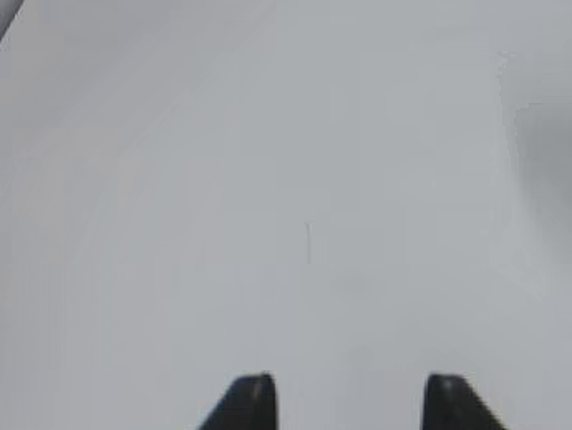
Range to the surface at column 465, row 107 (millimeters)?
That's 551 millimeters.
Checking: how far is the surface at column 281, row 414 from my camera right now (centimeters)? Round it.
39 centimeters or so.
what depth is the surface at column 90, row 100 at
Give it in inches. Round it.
Roughly 22 inches.
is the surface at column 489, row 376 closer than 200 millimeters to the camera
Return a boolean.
False
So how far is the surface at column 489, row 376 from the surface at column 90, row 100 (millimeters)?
Around 328 millimeters.
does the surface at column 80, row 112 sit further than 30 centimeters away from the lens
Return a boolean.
True
